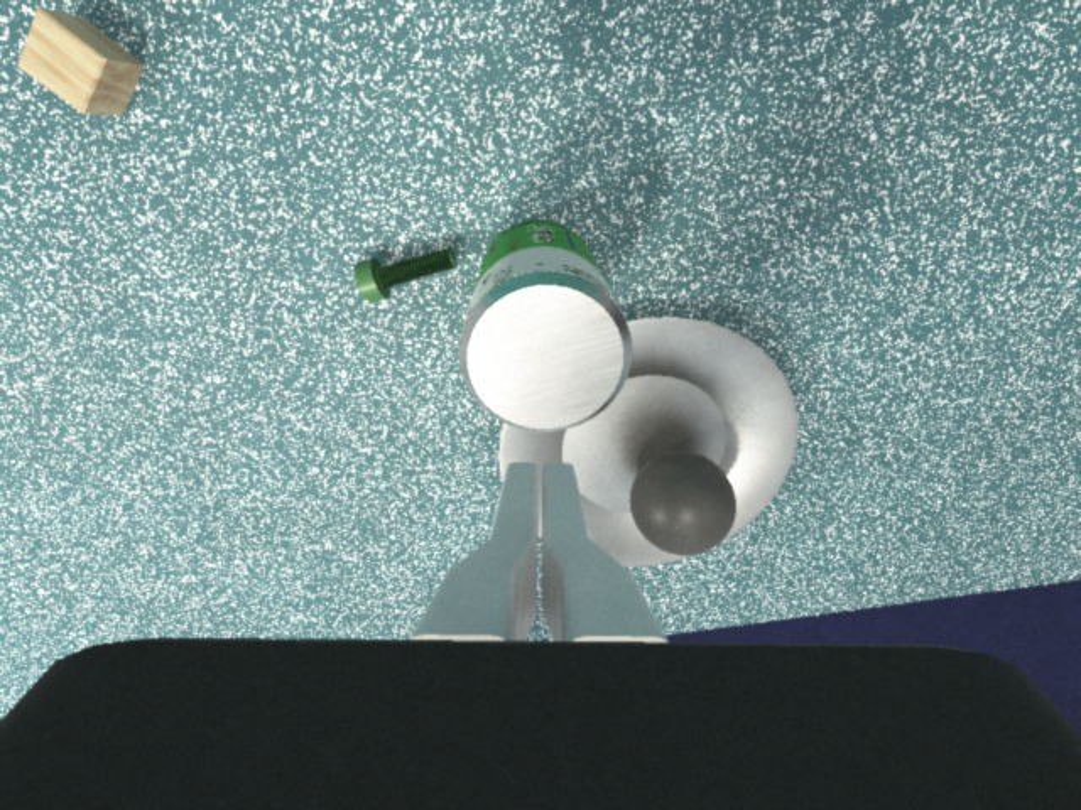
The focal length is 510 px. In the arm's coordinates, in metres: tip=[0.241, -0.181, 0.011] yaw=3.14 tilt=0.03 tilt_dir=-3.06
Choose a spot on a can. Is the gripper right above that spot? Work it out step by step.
Can: at (543, 331)
Going straight down, the gripper lands at: (534, 363)
Gap right in the image ≈ 0.003 m
Gap up in the image ≈ 0.013 m
Image right, in the arm's axes = (cos(yaw), sin(yaw)) = (cos(3.14), sin(3.14)) = (-1.000, 0.002)
Image up, in the arm's axes = (-sin(yaw), cos(yaw)) = (-0.002, -1.000)
Move = gap right * image right + gap up * image up = 0.003 * (-1.000, 0.002) + 0.013 * (-0.002, -1.000) = (-0.003, -0.013) m
Target = tip + move = (0.241, -0.181) + (-0.003, -0.013) = (0.238, -0.194) m
Distance to move = sqrt((-0.003)^2 + (-0.013)^2) = 0.013 m
Lined up (within 0.02 m)? 0.013 < 0.02, so yes
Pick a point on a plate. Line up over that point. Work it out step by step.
Plate: at (669, 410)
Going straight down, the gripper lands at: (534, 363)
Gap right in the image ≈ 0.092 m
Gap up in the image ≈ -0.087 m
Image right, in the arm's axes = (cos(yaw), sin(yaw)) = (cos(3.14), sin(3.14)) = (-1.000, 0.002)
Image up, in the arm's axes = (-sin(yaw), cos(yaw)) = (-0.002, -1.000)
Move = gap right * image right + gap up * image up = 0.092 * (-1.000, 0.002) + (-0.087) * (-0.002, -1.000) = (-0.092, 0.087) m
Target = tip + move = (0.241, -0.181) + (-0.092, 0.087) = (0.149, -0.094) m
Distance to move = sqrt((-0.092)^2 + 0.087^2) = 0.127 m
Already lined up (within 0.02 m)? 0.127 >= 0.02, so no
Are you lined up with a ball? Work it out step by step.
Ball: at (683, 503)
Going straight down, the gripper lands at: (534, 363)
Gap right in the image ≈ 0.088 m
Gap up in the image ≈ -0.116 m
Image right, in the arm's axes = (cos(yaw), sin(yaw)) = (cos(3.14), sin(3.14)) = (-1.000, 0.002)
Image up, in the arm's axes = (-sin(yaw), cos(yaw)) = (-0.002, -1.000)
Move = gap right * image right + gap up * image up = 0.088 * (-1.000, 0.002) + (-0.116) * (-0.002, -1.000) = (-0.088, 0.116) m
Target = tip + move = (0.241, -0.181) + (-0.088, 0.116) = (0.153, -0.065) m
Distance to move = sqrt((-0.088)^2 + 0.116^2) = 0.146 m
Lined up (within 0.02 m)? 0.146 >= 0.02, so no
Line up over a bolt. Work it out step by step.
Bolt: at (382, 277)
Going straight down, the gripper lands at: (534, 363)
Gap right in the image ≈ -0.081 m
Gap up in the image ≈ 0.005 m
Image right, in the arm's axes = (cos(yaw), sin(yaw)) = (cos(3.14), sin(3.14)) = (-1.000, 0.002)
Image up, in the arm's axes = (-sin(yaw), cos(yaw)) = (-0.002, -1.000)
Move = gap right * image right + gap up * image up = -0.081 * (-1.000, 0.002) + 0.005 * (-0.002, -1.000) = (0.081, -0.005) m
Target = tip + move = (0.241, -0.181) + (0.081, -0.005) = (0.322, -0.186) m
Distance to move = sqrt(0.081^2 + (-0.005)^2) = 0.081 m
Already lined up (within 0.02 m)? 0.081 >= 0.02, so no
